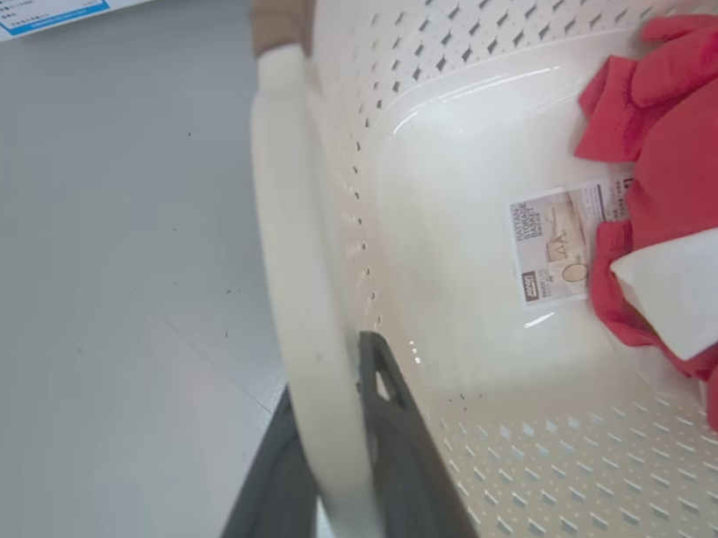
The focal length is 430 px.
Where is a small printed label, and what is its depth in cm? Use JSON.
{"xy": [561, 245], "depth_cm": 21.6}
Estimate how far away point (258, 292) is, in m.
0.240
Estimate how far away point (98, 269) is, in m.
0.237
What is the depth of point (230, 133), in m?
0.236
